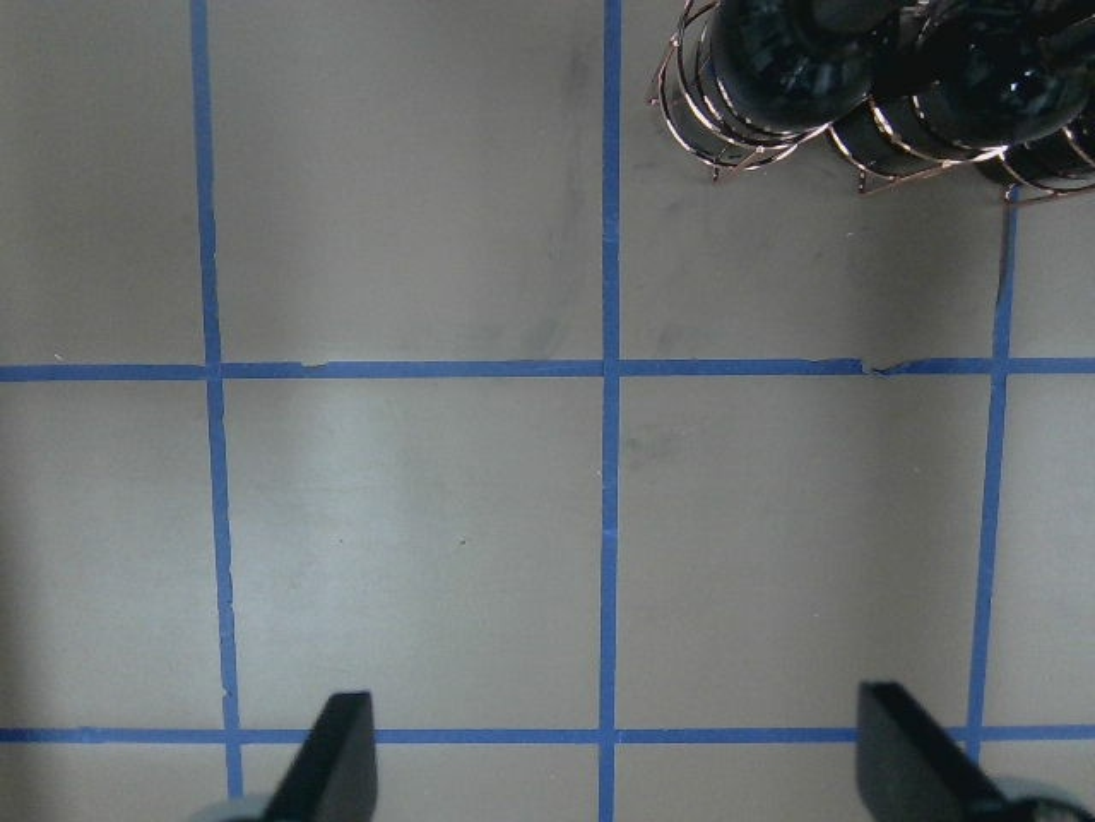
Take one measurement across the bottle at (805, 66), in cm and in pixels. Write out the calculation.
Physical span ≈ 6.2 cm
Opposite edges: (712, 66), (875, 66)
Span in pixels = 875 − 712 = 163 px
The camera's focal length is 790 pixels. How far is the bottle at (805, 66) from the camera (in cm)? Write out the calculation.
Distance from the camera = focal length × physical span / span in pixels = 790 × 6.2 / 163 = 30.0 cm
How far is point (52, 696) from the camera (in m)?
0.513
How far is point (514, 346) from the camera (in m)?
0.483
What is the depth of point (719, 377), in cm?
48.5
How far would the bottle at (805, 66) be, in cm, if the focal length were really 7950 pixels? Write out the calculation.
Distance from the camera = focal length × physical span / span in pixels = 7950 × 6.2 / 163 = 302.4 cm
